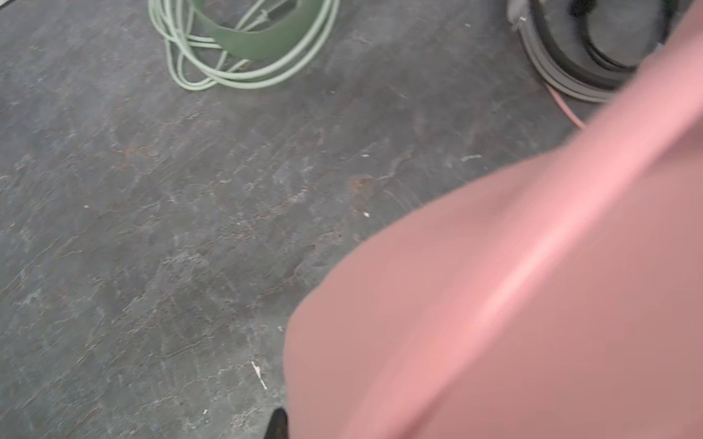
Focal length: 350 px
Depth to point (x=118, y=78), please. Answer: 15.0 inches
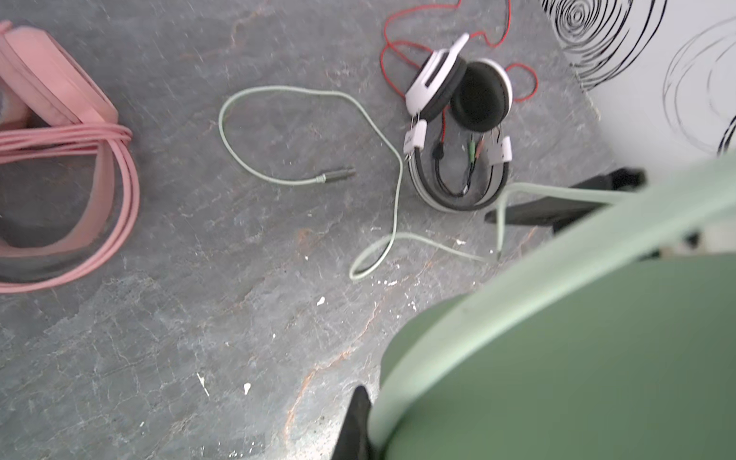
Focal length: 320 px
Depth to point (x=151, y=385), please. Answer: 13.5 inches
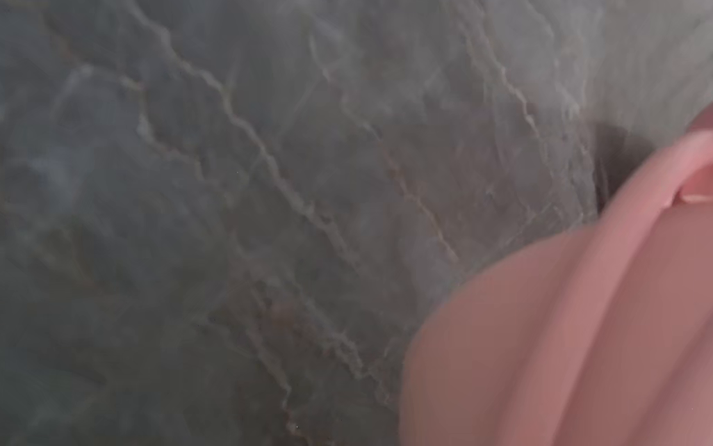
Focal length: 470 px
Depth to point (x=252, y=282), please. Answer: 3.3 inches
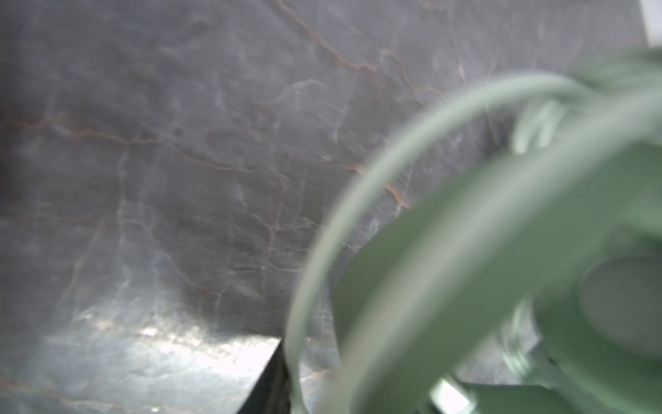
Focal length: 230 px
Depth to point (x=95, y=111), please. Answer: 2.4 inches
